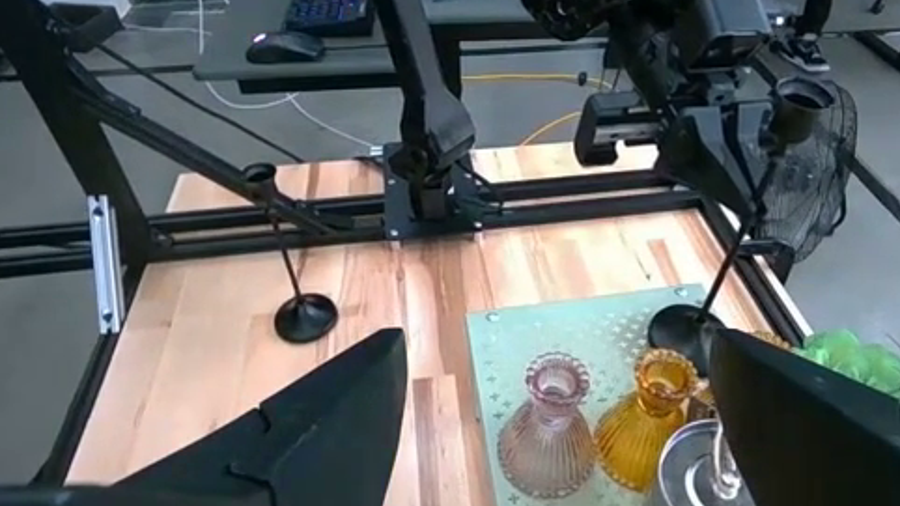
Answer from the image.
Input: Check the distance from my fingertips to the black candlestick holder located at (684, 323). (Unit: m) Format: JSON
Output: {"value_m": 0.42}
